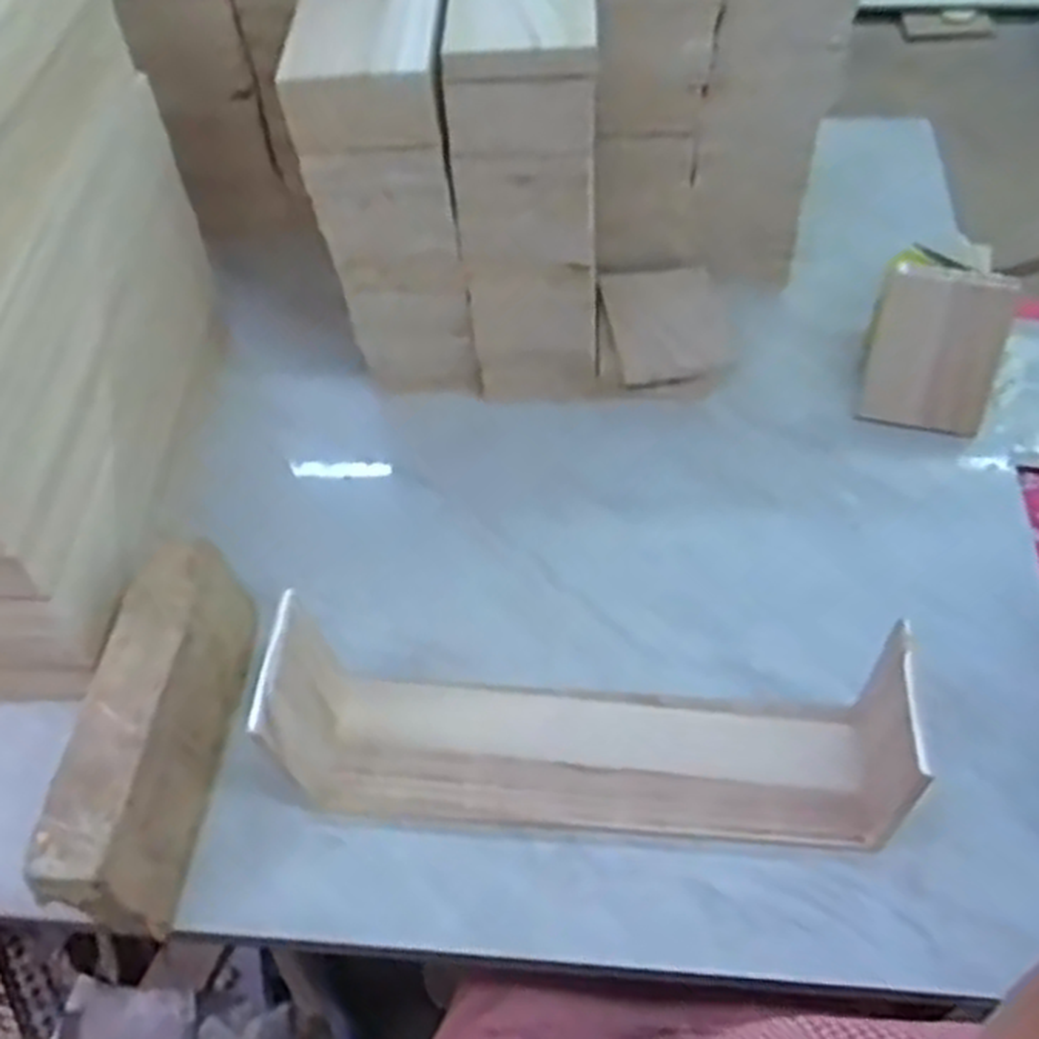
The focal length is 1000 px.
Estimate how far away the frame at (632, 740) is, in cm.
57.4
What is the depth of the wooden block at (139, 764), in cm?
58.5
